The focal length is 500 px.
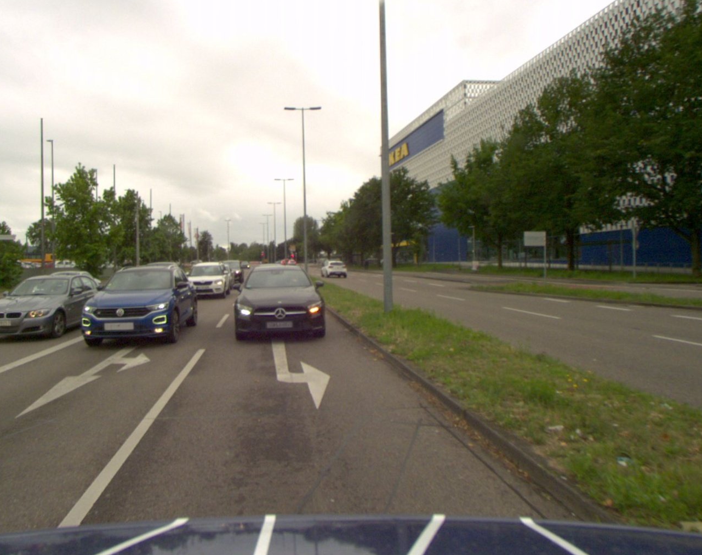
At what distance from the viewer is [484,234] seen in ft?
188

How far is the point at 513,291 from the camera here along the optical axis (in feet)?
80.1

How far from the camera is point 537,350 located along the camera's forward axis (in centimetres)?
924

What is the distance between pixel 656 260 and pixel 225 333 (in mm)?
53376

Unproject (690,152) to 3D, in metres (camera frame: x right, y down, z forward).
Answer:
(17.43, -6.66, 29.61)

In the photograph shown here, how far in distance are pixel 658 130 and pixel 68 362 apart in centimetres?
3232

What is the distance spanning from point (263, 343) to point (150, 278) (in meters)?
2.92

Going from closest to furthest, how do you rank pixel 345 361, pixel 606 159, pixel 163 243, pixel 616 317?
pixel 345 361 → pixel 616 317 → pixel 606 159 → pixel 163 243

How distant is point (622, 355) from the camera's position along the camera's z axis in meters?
8.85

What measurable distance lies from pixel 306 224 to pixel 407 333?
85.9 ft

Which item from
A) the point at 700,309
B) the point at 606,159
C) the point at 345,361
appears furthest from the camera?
the point at 606,159

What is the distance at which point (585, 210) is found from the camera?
119 feet

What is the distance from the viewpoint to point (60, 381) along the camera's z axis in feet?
22.3

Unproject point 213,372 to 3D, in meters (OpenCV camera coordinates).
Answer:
(-2.14, 1.45, 7.37)

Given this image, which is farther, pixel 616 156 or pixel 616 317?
pixel 616 156

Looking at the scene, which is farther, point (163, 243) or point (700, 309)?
point (163, 243)

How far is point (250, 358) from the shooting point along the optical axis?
849 cm

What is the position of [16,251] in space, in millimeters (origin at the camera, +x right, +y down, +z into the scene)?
(-20616, -1561, 27634)

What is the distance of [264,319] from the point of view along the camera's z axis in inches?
358

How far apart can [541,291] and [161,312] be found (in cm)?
1777

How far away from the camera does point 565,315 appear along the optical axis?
15.1 metres

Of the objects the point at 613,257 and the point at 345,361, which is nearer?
the point at 345,361

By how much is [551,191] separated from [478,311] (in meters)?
32.3
